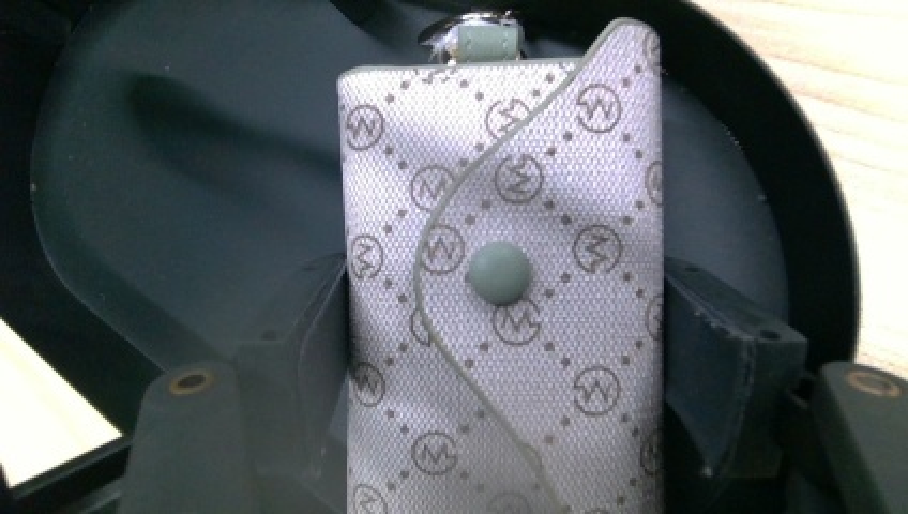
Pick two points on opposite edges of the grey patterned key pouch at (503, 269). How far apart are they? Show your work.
Actual span ≈ 5.5 cm
Opposite edges: (349, 272), (659, 266)
Apparent span = sqrt((659 - 349)^2 + (272 - 266)^2) = 310 px
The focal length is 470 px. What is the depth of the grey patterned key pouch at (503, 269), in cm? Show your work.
Distance = focal length * actual span / apparent span = 470 * 5.5 / 310 = 8.3 cm
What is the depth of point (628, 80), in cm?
7.7
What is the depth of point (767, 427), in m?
0.066
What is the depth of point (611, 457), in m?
0.080
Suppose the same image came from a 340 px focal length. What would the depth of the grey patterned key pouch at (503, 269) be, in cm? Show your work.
Distance = focal length * actual span / apparent span = 340 * 5.5 / 310 = 6.0 cm
